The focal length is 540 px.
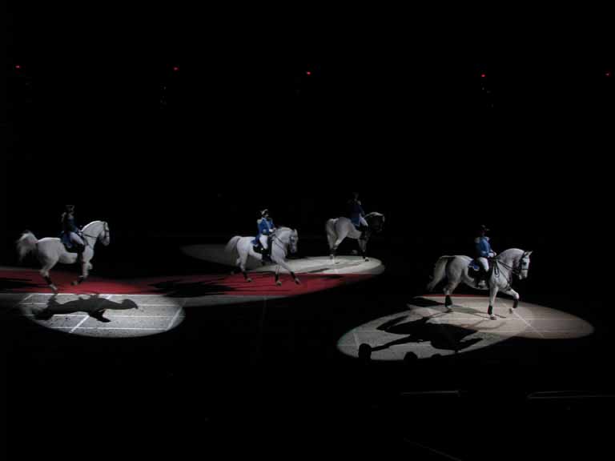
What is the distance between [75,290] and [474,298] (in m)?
8.71

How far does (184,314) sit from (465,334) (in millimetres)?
5153

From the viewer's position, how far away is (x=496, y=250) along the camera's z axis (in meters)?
17.4

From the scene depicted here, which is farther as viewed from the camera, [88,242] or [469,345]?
[88,242]

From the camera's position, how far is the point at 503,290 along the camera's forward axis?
418 inches

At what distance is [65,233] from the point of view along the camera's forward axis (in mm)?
11555

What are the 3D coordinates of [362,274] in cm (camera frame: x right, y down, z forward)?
(142, 115, 1405)

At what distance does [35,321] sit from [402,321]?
6.58m

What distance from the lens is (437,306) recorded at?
1124 cm

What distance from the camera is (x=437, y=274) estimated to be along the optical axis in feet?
35.3

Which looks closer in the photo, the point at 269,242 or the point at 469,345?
the point at 469,345

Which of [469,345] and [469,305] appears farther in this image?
[469,305]

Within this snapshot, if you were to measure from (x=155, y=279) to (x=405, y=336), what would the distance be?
21.4 ft

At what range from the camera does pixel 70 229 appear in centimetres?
1154

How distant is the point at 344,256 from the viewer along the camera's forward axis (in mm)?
16922

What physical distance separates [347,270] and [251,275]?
267 cm

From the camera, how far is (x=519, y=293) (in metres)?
12.6

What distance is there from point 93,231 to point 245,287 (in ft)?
11.8

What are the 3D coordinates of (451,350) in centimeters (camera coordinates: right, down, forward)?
(230, 193, 870)

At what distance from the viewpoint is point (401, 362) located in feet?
26.3

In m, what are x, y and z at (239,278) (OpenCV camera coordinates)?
(-1.66, 1.19, 13.31)
